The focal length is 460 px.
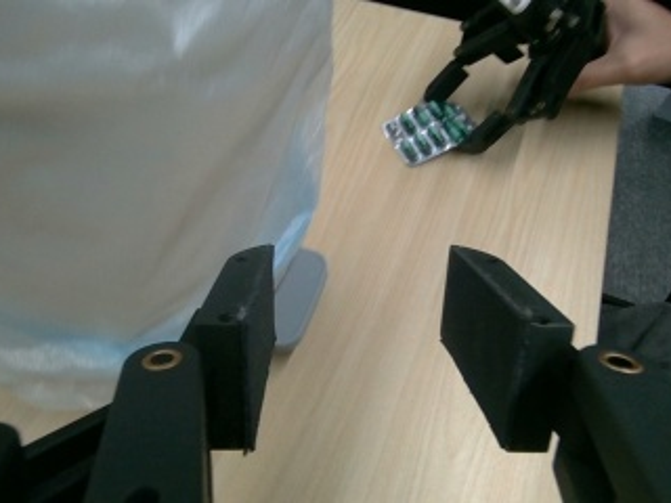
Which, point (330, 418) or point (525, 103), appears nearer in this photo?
point (330, 418)

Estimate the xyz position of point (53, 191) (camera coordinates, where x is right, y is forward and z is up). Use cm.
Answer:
(-7.2, 11.4, 1.5)

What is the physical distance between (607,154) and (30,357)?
43.4cm

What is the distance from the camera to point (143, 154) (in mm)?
117

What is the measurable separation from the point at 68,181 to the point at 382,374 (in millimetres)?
217

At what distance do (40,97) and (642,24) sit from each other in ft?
1.437

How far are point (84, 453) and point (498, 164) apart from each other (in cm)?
38.0

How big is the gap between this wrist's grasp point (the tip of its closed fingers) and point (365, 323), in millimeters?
193

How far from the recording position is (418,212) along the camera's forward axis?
355 mm

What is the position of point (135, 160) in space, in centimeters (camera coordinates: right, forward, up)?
(-5.2, 11.7, 2.4)

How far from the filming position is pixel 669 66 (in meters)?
0.371

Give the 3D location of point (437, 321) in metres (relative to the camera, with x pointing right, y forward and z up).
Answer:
(0.067, 0.304, -0.046)

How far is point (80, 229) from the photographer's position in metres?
0.127

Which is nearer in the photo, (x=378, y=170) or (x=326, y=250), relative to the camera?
(x=326, y=250)

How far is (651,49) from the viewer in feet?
1.201

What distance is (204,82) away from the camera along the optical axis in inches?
4.48

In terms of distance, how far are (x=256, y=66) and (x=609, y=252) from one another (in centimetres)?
122.0

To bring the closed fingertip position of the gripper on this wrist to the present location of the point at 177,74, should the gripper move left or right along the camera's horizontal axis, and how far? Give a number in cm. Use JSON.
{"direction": "left", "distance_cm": 4.3}

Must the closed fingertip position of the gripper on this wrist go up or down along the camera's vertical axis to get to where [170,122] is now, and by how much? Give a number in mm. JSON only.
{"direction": "up", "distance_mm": 40}

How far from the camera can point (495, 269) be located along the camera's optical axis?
91 millimetres

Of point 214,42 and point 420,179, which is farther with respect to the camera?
point 420,179

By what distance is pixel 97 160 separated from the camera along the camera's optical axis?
112mm

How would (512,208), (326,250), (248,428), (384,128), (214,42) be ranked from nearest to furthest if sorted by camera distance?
(248,428)
(214,42)
(326,250)
(512,208)
(384,128)

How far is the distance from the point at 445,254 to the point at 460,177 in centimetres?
8.0

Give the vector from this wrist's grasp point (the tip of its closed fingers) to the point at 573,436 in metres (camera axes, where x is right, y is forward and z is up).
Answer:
(0.031, -0.043, -0.021)

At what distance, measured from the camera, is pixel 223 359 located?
0.073m

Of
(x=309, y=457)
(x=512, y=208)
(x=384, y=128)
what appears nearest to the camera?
(x=309, y=457)
